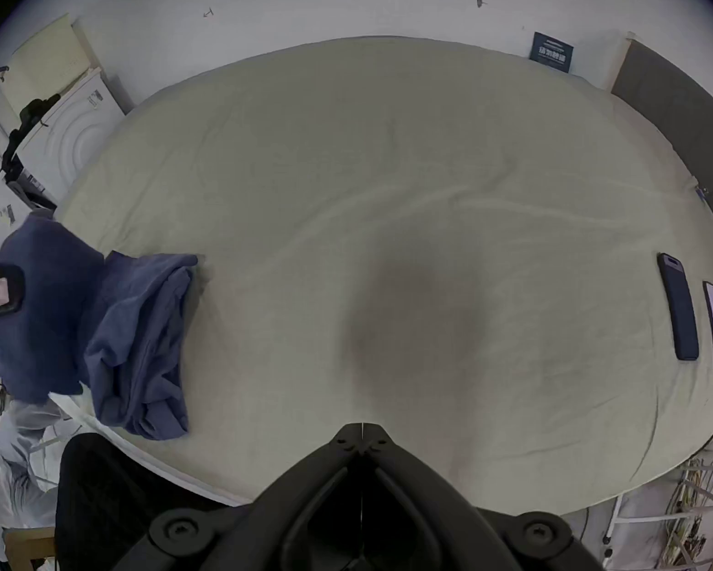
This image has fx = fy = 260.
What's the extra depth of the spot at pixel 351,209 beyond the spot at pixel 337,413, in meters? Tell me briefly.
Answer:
0.07 m farther.
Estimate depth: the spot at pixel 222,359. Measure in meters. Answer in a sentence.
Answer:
I'd say 0.21 m.
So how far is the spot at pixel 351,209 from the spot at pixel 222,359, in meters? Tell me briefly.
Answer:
Straight line: 0.18 m.
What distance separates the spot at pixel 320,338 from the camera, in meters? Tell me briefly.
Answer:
0.20 m or so.
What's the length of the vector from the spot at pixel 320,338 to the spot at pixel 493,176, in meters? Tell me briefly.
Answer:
Somewhere around 0.25 m.
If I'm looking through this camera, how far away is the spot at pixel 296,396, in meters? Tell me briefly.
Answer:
Roughly 0.19 m.
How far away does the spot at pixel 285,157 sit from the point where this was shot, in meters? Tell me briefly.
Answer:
Roughly 0.30 m.
